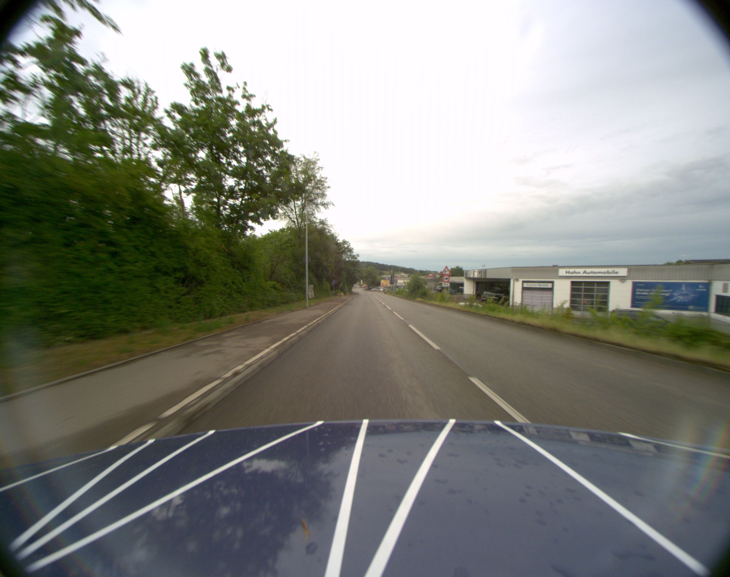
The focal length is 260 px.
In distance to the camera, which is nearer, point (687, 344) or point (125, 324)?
point (687, 344)

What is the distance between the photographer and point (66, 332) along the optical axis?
219 inches

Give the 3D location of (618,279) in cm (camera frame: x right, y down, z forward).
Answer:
(2500, -121, 2539)

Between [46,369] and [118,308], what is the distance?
2429 millimetres

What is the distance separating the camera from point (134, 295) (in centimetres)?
712

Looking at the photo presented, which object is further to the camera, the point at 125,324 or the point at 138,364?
the point at 125,324

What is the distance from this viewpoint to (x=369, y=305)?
24.0 meters

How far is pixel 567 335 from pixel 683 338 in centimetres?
208

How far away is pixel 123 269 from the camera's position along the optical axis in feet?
22.4

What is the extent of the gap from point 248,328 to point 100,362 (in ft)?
15.9

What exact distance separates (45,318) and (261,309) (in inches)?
412

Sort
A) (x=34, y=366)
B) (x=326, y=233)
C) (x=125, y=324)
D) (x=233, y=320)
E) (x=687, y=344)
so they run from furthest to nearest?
(x=326, y=233) → (x=233, y=320) → (x=125, y=324) → (x=687, y=344) → (x=34, y=366)

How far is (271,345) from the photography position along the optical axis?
23.8ft

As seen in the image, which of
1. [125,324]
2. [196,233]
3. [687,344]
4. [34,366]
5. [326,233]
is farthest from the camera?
[326,233]

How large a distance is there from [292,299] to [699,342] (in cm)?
2128

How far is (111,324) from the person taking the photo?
644 centimetres

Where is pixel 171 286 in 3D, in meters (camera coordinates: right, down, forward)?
(-6.56, -0.17, 8.60)

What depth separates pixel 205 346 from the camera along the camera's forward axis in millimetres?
6969

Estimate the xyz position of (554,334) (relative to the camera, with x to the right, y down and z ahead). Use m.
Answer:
(5.59, 1.26, 7.60)

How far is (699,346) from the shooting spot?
5323 millimetres

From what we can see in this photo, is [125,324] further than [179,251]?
No

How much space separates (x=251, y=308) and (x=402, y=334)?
9545mm

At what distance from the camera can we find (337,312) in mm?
17804
